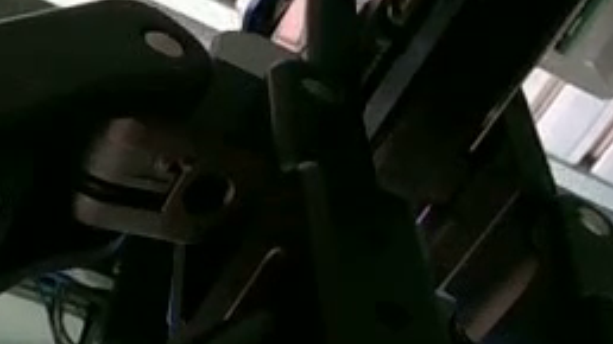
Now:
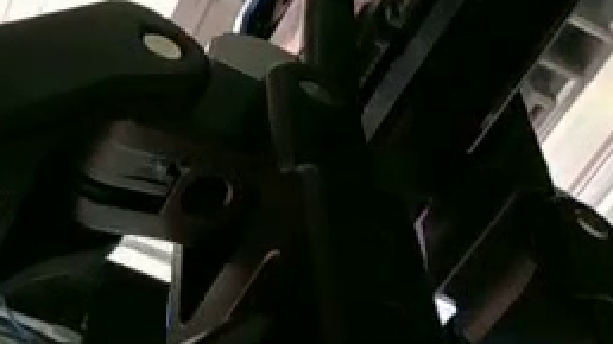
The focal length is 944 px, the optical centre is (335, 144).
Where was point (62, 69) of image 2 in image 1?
on the gripper
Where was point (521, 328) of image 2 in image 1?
on the gripper
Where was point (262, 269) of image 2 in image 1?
on the gripper
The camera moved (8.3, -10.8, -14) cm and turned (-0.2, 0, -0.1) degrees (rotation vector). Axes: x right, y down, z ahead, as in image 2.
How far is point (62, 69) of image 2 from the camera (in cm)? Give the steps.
Same point in image 1: it moves with the camera, so can't triangulate
Depth by eye ≈ 9.9 cm
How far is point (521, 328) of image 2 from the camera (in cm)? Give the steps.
Same point in image 1: it moves with the camera, so can't triangulate
Depth by eye ≈ 11.9 cm
